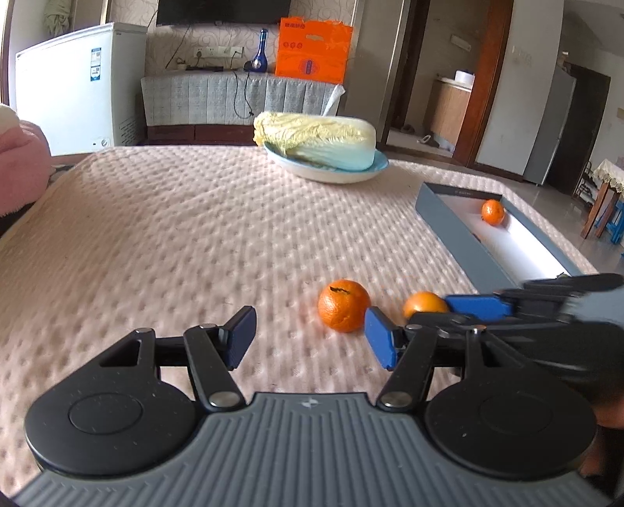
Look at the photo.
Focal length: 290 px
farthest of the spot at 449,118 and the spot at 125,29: spot at 449,118
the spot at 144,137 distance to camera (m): 1.717
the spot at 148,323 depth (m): 0.182
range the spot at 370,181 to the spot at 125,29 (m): 1.703
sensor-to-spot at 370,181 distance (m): 0.453
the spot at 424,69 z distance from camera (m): 2.859
